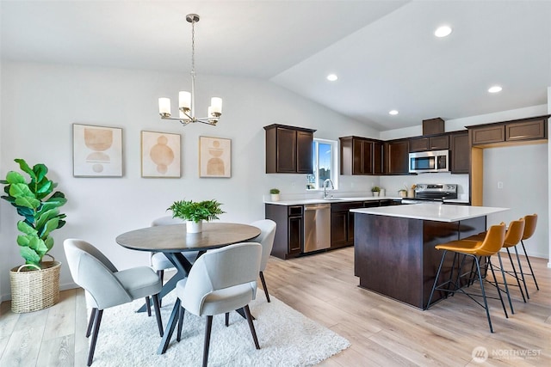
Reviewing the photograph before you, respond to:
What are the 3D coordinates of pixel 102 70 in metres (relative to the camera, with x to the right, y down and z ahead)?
(-2.12, -1.38, 3.44)

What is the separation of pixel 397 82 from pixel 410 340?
3648 millimetres

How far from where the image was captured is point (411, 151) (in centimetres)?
583

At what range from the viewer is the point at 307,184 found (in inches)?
217

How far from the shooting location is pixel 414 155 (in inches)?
226

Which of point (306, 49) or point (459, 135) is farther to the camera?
point (459, 135)

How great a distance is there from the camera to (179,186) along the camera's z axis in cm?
400

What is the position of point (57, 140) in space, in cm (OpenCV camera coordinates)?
(-249, -49, 321)

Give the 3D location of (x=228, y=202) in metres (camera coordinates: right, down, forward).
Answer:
(-0.74, 0.30, 4.45)

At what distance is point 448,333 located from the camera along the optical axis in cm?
229

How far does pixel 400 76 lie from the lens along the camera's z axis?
4.20 meters

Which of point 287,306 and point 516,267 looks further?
point 516,267

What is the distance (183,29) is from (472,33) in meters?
3.11

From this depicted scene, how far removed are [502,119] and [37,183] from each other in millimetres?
6672

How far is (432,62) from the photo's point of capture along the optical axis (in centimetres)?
374

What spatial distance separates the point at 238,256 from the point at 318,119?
4304 mm

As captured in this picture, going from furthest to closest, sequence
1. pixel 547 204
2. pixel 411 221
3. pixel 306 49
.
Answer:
pixel 547 204 → pixel 306 49 → pixel 411 221

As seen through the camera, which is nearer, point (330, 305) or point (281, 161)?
point (330, 305)

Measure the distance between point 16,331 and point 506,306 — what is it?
4482mm

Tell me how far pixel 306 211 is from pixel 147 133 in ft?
8.64

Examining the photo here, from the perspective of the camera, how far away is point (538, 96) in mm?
4172

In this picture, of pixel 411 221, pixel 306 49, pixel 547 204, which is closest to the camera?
pixel 411 221

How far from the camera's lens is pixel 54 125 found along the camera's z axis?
3195 millimetres
